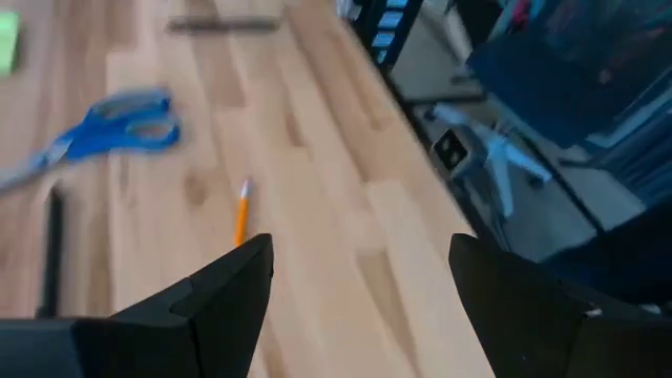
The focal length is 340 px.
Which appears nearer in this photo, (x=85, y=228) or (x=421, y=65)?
(x=85, y=228)

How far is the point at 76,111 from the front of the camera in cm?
30.9

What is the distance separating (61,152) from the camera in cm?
27.7

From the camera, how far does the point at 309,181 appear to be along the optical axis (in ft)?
1.104

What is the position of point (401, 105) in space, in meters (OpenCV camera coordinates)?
(0.081, -0.111, 0.438)

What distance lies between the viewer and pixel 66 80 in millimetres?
326

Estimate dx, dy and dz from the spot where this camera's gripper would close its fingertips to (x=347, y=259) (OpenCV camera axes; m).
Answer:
(-0.003, 0.041, 0.193)

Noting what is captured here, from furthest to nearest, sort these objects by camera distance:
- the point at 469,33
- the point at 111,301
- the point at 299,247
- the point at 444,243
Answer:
the point at 469,33, the point at 444,243, the point at 299,247, the point at 111,301

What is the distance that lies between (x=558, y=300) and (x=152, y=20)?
49.4 cm

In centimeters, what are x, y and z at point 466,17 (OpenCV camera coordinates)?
(93.0, -126.7, 244.7)

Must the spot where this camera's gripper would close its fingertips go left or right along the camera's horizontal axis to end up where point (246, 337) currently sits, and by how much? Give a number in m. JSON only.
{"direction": "left", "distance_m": 0.032}

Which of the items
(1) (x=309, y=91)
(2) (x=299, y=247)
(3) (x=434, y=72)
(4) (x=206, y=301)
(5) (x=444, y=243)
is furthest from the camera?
(3) (x=434, y=72)

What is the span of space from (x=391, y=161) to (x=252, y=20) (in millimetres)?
278

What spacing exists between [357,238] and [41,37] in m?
0.386

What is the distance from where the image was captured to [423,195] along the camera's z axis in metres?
0.364

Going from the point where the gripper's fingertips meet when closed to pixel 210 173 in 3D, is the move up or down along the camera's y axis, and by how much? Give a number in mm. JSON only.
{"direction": "up", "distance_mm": 36}

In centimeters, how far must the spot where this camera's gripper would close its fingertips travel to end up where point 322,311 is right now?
18.1

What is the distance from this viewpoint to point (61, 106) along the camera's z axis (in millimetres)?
308

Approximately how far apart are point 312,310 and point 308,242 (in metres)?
0.060

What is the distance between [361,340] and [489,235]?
18.0 cm

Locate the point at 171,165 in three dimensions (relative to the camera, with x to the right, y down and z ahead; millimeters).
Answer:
(-149, -24, 303)

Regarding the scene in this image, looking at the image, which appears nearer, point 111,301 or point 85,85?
point 111,301

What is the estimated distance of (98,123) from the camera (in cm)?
29.4

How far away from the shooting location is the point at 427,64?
2.105 metres

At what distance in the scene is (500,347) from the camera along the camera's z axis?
0.082 meters

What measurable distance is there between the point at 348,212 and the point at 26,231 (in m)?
0.254

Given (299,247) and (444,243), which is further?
(444,243)
